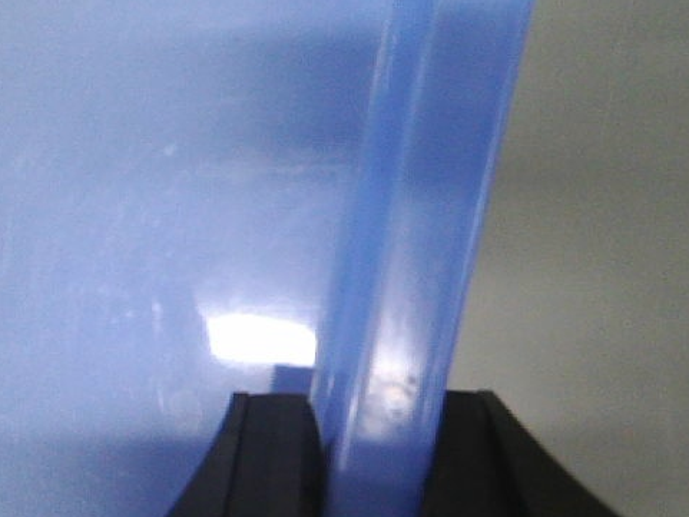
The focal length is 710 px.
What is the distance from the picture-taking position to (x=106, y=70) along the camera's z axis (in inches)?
6.20

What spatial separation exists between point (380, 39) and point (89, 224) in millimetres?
75

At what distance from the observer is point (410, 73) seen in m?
0.137

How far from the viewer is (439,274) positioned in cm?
9.6

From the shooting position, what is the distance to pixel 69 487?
0.521 ft

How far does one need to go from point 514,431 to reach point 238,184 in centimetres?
8.7

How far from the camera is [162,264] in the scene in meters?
0.157

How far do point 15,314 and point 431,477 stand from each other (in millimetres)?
109

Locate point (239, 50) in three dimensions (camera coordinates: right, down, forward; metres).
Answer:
(-0.023, -0.046, 0.157)

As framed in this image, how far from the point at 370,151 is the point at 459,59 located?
0.057m

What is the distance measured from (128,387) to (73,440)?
1.7 centimetres

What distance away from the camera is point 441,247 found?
0.314 ft

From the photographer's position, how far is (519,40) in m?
0.095

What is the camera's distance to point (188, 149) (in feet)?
0.518

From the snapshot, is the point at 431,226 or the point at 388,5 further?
the point at 388,5

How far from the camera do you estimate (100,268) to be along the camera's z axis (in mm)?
157

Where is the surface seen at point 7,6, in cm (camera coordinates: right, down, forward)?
(-7.4, -5.5, 15.6)

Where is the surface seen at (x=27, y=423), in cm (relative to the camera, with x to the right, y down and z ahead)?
(-6.9, 3.6, 15.8)

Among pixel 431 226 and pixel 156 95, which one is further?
pixel 156 95
